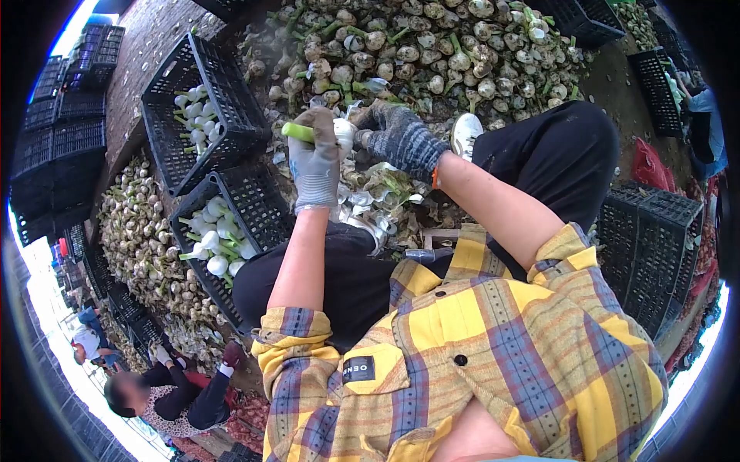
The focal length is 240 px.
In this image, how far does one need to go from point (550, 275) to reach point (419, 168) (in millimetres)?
191

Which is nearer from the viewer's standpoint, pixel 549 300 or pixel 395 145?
pixel 549 300

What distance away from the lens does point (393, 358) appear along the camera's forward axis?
0.682 feet

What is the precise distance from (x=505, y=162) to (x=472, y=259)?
0.668ft

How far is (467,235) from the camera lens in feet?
1.206

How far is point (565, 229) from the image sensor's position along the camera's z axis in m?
0.201

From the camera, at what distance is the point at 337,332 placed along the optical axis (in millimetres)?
332

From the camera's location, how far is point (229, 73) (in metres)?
0.547

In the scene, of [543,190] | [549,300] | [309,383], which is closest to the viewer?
[549,300]

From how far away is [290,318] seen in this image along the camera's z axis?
0.852 feet

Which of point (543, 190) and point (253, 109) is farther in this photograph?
point (253, 109)

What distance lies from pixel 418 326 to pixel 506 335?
0.095m

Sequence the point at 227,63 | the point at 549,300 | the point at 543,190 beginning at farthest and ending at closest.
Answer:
the point at 227,63 → the point at 543,190 → the point at 549,300

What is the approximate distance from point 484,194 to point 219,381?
1516mm

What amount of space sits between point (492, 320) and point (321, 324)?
0.663 ft

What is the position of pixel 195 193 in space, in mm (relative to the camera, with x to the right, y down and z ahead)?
(-454, -92, 484)

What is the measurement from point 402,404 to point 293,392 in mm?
118

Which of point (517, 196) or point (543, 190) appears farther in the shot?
point (543, 190)

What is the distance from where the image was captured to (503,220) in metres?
0.235

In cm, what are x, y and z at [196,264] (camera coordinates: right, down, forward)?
(-54.3, 11.0, 58.3)

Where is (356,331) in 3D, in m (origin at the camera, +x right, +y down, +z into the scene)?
(-0.024, 0.159, 0.342)

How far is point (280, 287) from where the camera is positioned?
277 millimetres

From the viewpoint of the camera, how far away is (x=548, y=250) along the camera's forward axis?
20.5 cm
